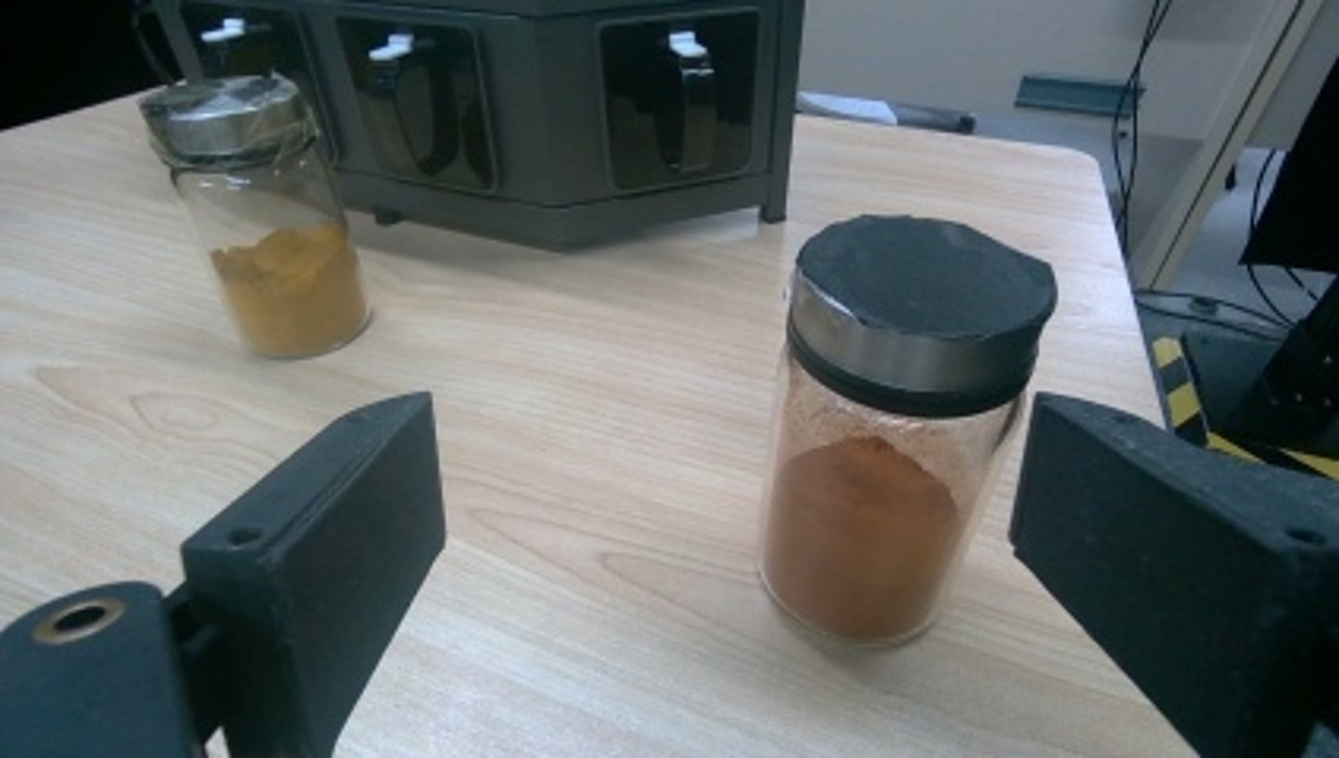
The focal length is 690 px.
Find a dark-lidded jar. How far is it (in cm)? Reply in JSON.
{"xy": [923, 304], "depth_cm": 15.5}
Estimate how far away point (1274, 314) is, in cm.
135.2
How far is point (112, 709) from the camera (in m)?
0.05
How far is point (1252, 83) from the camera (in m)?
1.25
